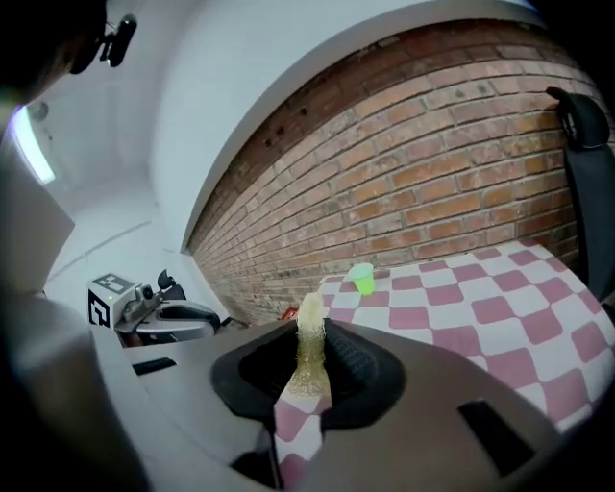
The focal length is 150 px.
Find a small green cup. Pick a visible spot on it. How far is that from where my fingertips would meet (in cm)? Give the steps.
Where the fingertips would meet: at (300, 317), depth ≈ 10.7 cm
Small green cup: at (361, 274), depth ≈ 41.1 cm
Forward = object depth - fingertip depth = 41.1 - 10.7 = 30.4 cm
Right of the fingertips ≈ 16.2 cm
Down from the fingertips ≈ 2.3 cm
Total distance = √(forward² + right² + down²) = √(30.4² + 16.2² + 2.3²) = 34.5 cm
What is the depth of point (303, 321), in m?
0.103
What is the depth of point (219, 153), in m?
0.498
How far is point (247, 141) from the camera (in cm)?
57.1
